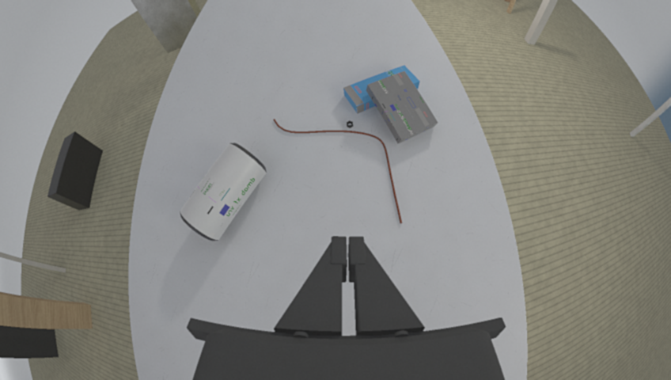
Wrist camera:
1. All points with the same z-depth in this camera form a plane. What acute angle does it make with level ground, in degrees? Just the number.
21
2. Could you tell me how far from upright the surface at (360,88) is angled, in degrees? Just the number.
90
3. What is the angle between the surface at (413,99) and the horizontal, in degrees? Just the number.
14
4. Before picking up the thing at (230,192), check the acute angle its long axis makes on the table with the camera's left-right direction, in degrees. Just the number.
56
